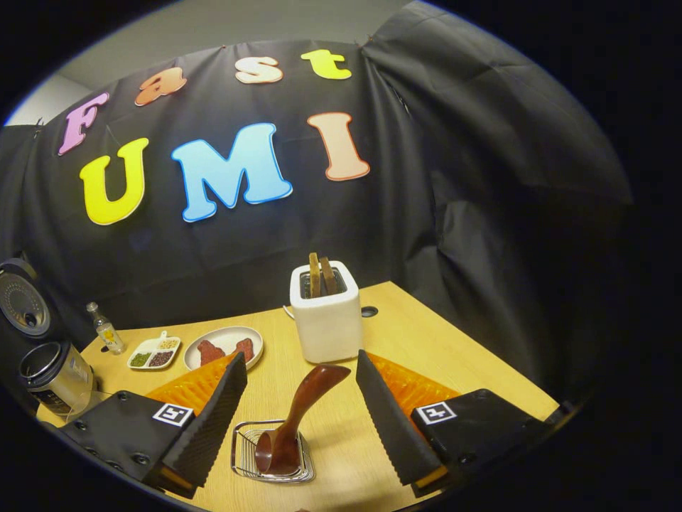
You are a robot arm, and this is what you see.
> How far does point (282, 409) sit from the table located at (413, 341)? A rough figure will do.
~12 inches
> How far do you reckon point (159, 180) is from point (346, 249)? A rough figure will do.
Just about 27 inches.
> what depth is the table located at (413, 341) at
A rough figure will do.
Its depth is about 17 inches.
